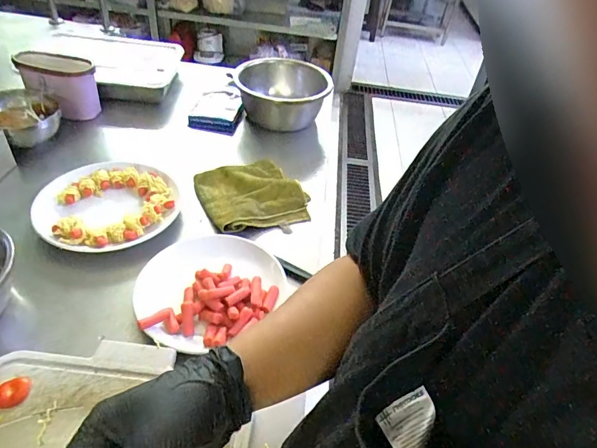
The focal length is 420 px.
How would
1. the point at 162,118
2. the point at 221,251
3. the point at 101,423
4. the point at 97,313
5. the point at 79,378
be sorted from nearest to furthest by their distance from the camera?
the point at 101,423 < the point at 79,378 < the point at 97,313 < the point at 221,251 < the point at 162,118

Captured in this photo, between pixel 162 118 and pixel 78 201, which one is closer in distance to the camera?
pixel 78 201

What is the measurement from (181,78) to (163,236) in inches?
26.99

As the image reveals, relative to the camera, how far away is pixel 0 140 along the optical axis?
85.1 centimetres

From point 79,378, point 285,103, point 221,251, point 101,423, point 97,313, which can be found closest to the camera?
point 101,423

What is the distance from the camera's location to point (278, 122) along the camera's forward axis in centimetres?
112.5

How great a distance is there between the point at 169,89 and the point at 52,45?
0.613 m

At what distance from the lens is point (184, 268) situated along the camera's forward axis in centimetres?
71.0

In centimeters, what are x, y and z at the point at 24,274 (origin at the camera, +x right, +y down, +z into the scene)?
(-45.1, 8.3, 68.9)

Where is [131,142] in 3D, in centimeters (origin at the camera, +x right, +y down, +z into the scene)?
(-44.0, -21.6, 110.7)

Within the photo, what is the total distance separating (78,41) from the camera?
4.461ft

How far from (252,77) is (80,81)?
438mm

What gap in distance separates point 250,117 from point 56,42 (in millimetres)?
875

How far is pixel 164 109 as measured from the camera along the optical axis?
1.276 meters

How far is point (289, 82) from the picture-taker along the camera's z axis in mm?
1167

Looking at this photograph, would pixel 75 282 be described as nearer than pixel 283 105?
Yes

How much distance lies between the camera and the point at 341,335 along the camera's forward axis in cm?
36.4

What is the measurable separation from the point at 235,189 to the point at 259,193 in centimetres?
5.0

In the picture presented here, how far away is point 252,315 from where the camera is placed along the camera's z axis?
2.083 feet

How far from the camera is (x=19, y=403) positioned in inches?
20.09

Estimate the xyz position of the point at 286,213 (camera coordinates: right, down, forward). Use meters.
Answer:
(-0.024, -0.021, 0.844)

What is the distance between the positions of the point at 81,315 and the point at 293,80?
2.672 ft

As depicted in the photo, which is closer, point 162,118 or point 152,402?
point 152,402
